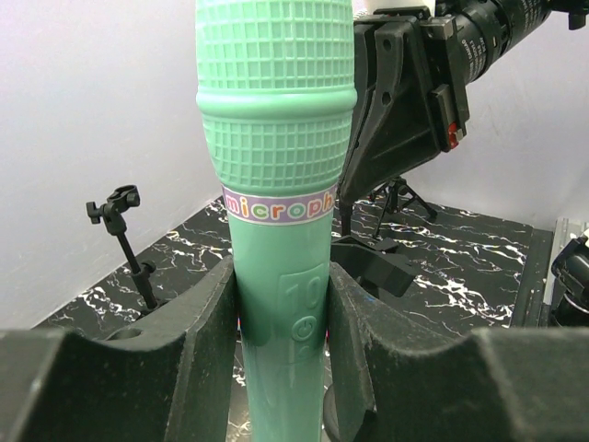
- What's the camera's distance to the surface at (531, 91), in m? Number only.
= 0.639
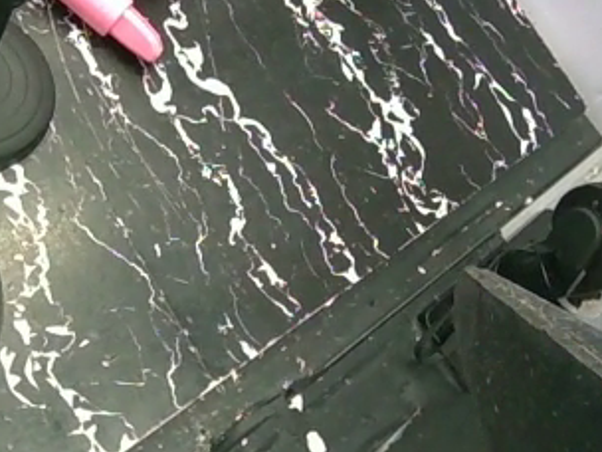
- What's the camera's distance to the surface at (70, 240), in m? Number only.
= 0.458
